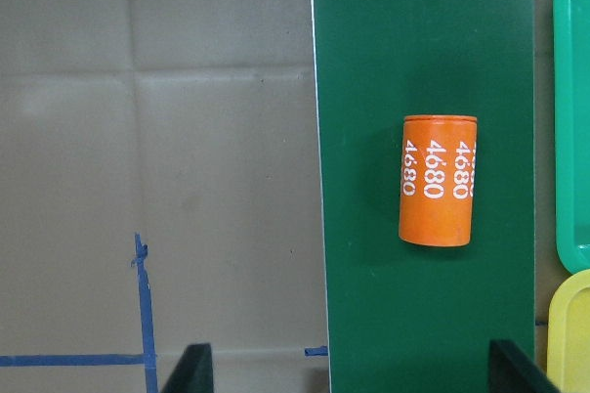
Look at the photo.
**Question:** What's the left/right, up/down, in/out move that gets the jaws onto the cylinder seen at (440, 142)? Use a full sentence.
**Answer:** Getting the fingertips onto the cylinder requires moving 6.5 cm to the right, 7.6 cm up and 12.7 cm forward.

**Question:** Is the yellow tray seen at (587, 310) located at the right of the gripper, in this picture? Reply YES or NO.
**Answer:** YES

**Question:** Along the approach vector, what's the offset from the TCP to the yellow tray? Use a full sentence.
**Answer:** The approach-axis offset between the TCP and the yellow tray is 22.6 cm.

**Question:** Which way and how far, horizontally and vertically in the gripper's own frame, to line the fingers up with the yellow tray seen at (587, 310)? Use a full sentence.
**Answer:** The alignment correction needed for the yellow tray seen at (587, 310) in the gripper's own frame is 22.5 cm to the right and 6.9 cm down.

